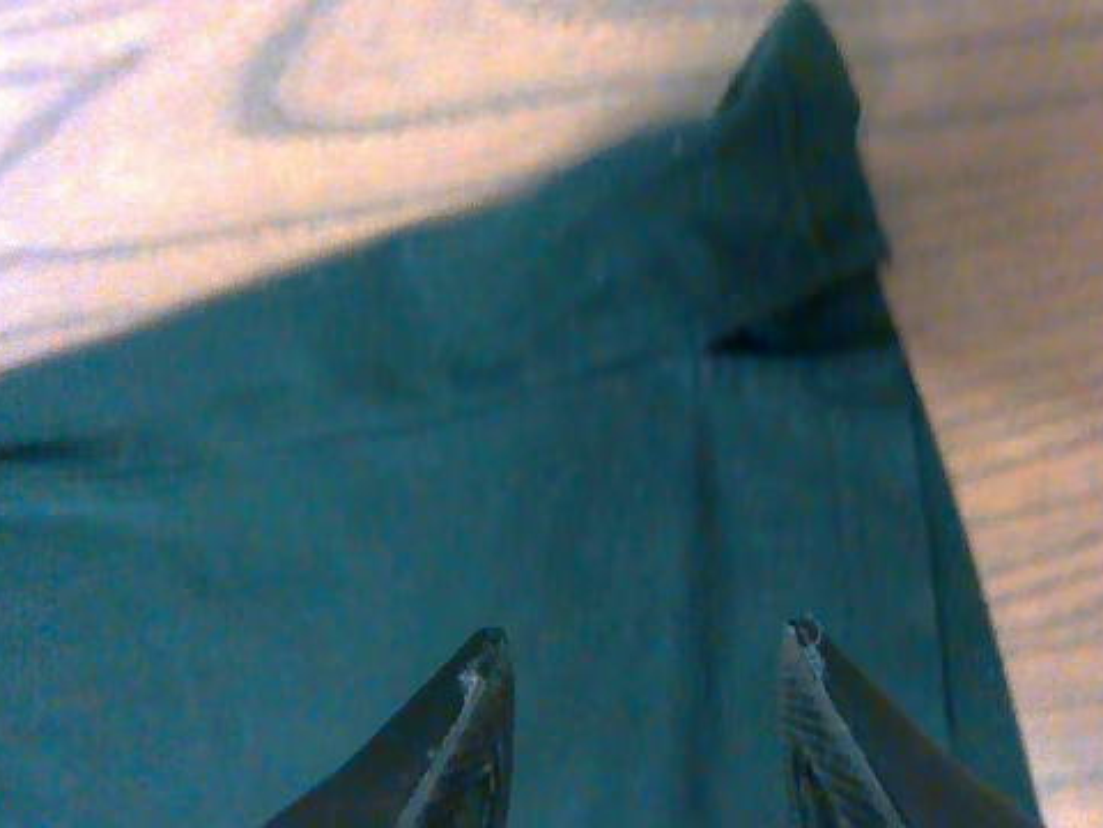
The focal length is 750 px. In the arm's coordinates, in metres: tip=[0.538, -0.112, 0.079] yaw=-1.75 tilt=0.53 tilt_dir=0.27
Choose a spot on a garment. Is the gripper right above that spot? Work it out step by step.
Garment: at (548, 424)
Spot straight below the gripper: (731, 573)
Error right in the image: about -0.047 m
Error up in the image: about 0.035 m
Image right, in the arm's axes = (cos(yaw), sin(yaw)) = (cos(-1.75), sin(-1.75)) = (-0.178, -0.984)
Image up, in the arm's axes = (-sin(yaw), cos(yaw)) = (0.984, -0.178)
Move = error right * image right + error up * image up = -0.047 * (-0.178, -0.984) + 0.035 * (0.984, -0.178) = (0.043, 0.040) m
Goal = tip + move = (0.538, -0.112) + (0.043, 0.040) = (0.581, -0.072) m
Length of the move = sqrt(0.043^2 + 0.040^2) = 0.059 m
Lined up (within 0.02 m)? 0.059 >= 0.02, so no
